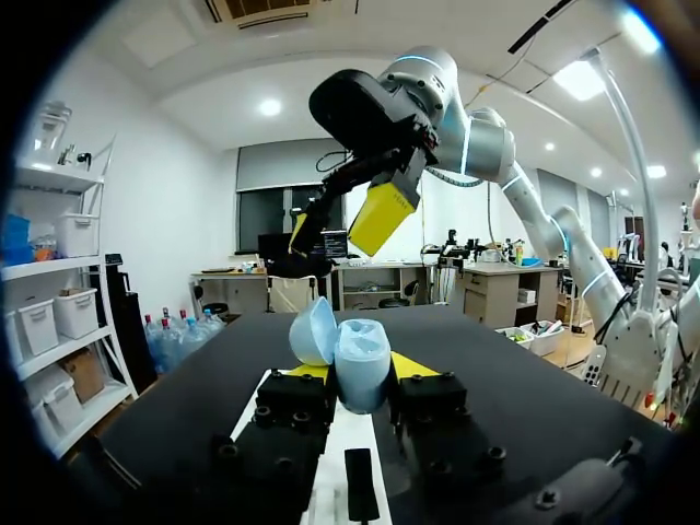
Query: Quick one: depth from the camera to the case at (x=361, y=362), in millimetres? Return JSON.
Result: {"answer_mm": 93}
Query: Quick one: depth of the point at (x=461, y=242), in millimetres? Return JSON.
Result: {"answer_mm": 2868}
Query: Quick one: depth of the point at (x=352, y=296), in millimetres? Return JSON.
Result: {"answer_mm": 2719}
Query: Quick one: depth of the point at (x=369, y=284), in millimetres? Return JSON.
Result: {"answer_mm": 2837}
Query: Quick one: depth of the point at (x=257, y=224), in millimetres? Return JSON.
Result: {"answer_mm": 2929}
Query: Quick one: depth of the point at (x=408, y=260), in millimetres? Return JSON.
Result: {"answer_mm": 2738}
